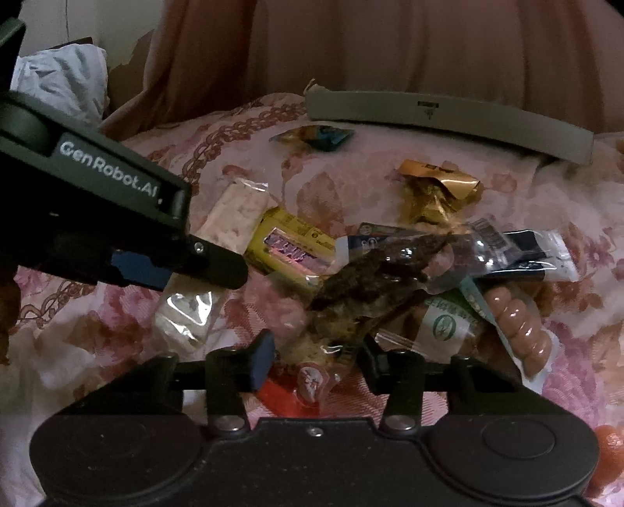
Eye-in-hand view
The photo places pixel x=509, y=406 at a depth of 5.3 centimetres.
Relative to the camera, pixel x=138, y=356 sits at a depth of 16.7 centimetres.
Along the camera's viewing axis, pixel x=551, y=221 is 17.3 centimetres out.
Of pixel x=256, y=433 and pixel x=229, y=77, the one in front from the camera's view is pixel x=256, y=433.
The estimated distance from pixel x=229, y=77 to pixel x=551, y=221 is 65.3 centimetres.
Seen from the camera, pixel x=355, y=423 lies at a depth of 5.6 centimetres.
